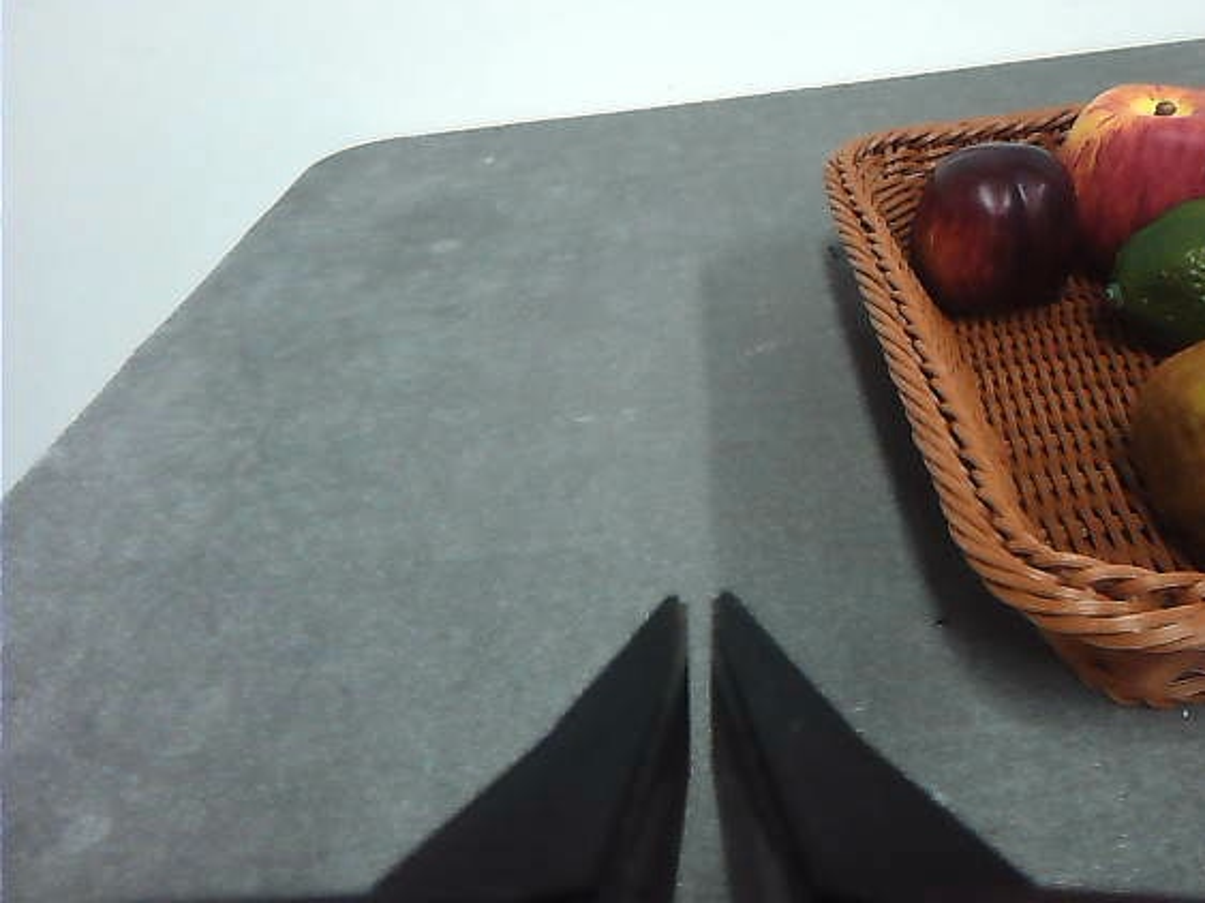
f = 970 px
Side to side, the width of the dark purple fruit at (994, 227) is about 6.0 centimetres.
The camera sees the red fruit at (1161, 161) at a depth of 35.2 centimetres.
Along the camera's viewing axis, the wicker basket is 21.1 centimetres out.
